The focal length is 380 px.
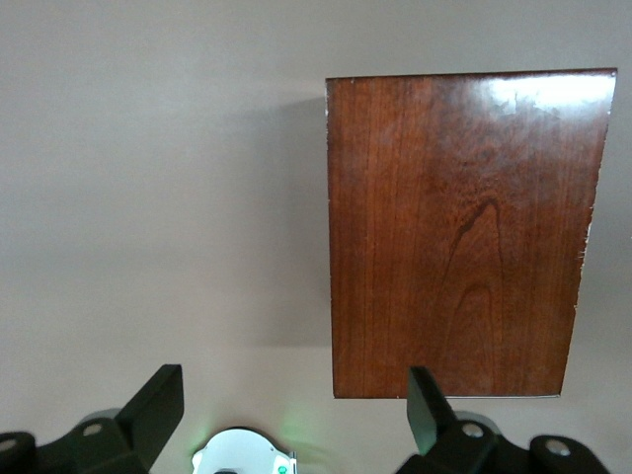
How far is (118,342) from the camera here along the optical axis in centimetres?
68.3

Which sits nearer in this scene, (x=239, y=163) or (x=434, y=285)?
(x=434, y=285)

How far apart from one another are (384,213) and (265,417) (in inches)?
20.30

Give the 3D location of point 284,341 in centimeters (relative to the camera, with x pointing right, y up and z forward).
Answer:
(-5.9, -17.3, 66.5)

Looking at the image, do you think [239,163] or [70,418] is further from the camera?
[70,418]

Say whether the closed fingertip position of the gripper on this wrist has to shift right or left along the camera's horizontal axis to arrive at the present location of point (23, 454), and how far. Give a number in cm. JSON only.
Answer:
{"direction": "left", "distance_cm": 6.3}

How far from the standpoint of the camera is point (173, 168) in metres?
0.590

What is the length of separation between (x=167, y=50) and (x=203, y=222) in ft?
0.834

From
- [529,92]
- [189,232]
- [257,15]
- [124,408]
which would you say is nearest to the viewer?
[124,408]

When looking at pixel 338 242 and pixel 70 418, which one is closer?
pixel 338 242

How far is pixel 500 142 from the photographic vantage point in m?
0.355

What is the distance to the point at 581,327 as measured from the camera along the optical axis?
629 mm

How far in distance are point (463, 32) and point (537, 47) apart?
104mm

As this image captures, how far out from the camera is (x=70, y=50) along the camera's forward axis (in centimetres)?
54.9

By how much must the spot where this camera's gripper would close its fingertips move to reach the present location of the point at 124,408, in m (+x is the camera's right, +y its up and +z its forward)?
(-0.049, 0.011, -0.048)

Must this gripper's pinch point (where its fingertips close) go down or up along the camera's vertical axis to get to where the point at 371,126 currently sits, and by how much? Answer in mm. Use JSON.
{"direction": "up", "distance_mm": 169}

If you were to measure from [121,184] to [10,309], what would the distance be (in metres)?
0.326

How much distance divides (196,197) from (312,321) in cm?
27.9

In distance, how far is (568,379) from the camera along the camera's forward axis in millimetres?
656

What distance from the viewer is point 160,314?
663 millimetres

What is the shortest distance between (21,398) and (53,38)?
648mm

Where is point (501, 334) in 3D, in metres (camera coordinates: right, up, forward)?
(0.196, -0.100, 0.409)

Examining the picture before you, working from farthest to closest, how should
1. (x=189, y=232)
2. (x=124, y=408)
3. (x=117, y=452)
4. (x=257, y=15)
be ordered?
(x=189, y=232)
(x=257, y=15)
(x=124, y=408)
(x=117, y=452)

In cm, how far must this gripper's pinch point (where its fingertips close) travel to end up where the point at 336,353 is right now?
26.9

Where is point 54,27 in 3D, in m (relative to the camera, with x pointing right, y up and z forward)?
(-0.377, 0.305, 0.542)

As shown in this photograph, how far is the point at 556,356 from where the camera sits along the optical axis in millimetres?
413

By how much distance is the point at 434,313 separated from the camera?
1.331 feet
